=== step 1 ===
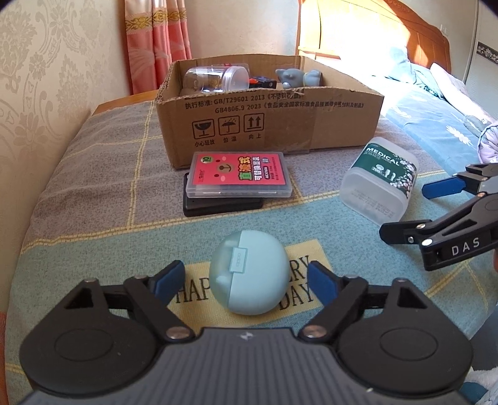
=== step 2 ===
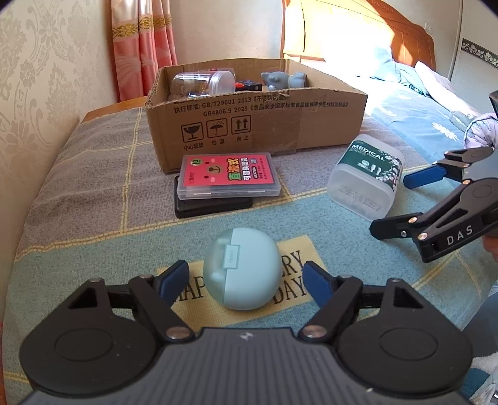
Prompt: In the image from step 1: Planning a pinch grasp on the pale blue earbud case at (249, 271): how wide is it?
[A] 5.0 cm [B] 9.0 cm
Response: [A] 5.0 cm

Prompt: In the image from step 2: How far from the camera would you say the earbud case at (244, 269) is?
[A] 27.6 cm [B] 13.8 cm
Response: [B] 13.8 cm

